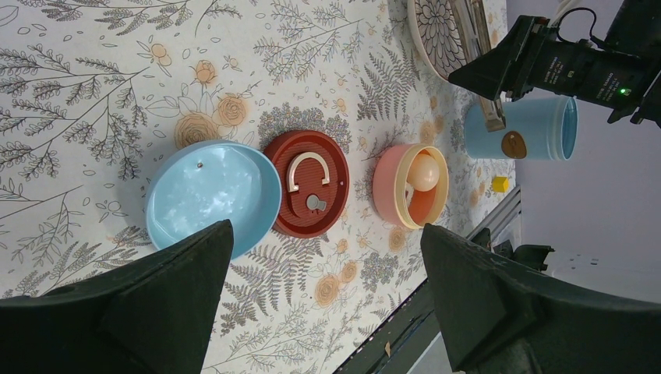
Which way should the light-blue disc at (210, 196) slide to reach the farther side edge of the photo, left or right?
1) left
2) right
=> 2
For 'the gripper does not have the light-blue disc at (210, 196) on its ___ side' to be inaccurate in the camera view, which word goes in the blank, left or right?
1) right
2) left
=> 2
